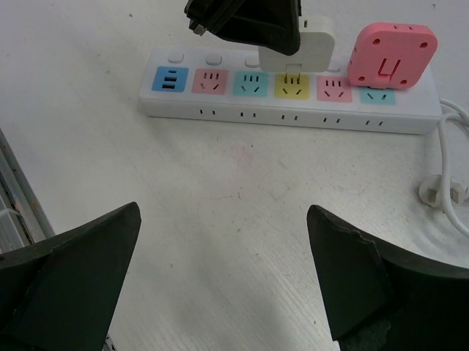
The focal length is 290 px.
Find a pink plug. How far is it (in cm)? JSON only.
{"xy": [393, 54], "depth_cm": 25.3}
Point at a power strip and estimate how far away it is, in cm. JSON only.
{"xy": [191, 83], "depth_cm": 29.7}
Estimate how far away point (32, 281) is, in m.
0.072
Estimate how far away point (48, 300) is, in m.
0.078
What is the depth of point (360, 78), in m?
0.279
